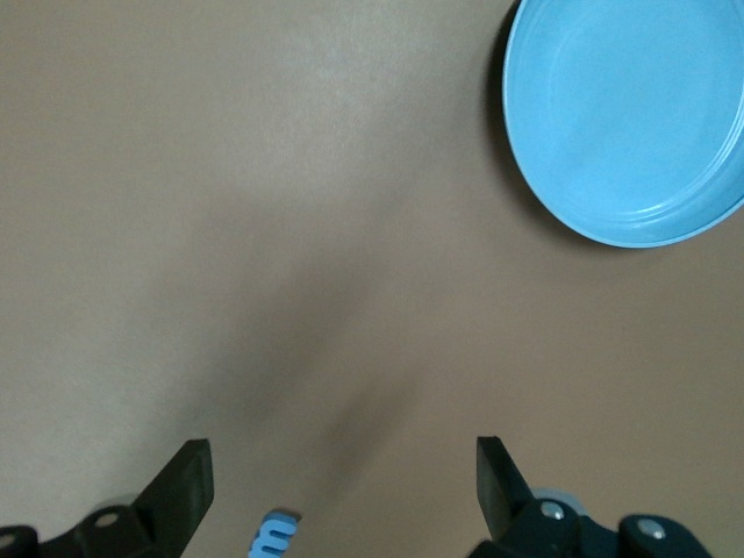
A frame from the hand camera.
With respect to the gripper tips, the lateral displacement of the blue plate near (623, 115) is 6.8 inches to the right.
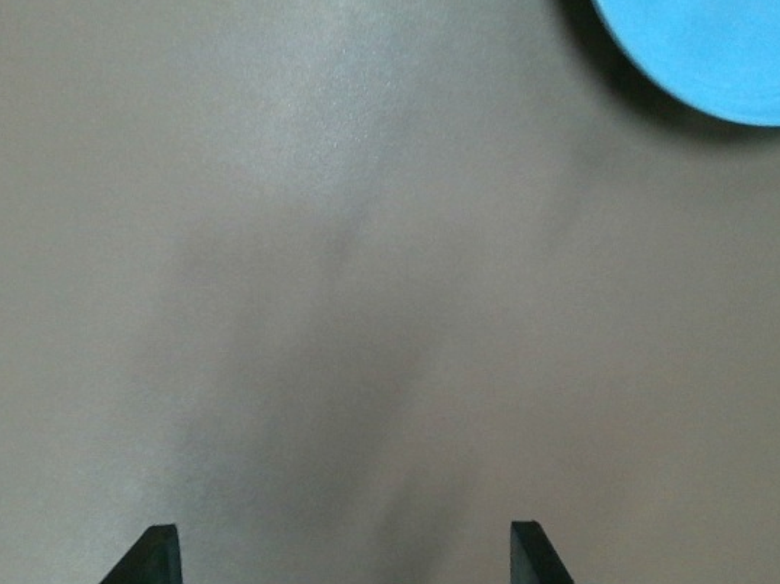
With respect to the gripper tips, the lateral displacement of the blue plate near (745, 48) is 6.9 inches to the right.
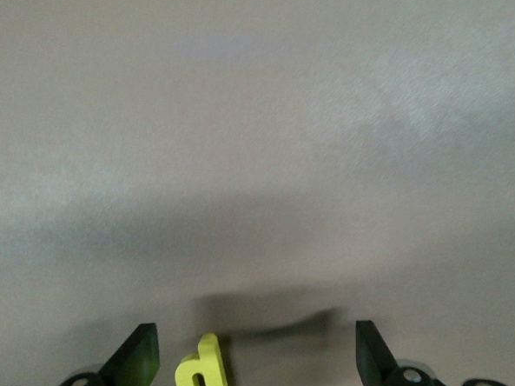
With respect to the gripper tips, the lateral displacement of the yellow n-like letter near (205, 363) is 1.0 inches to the left.
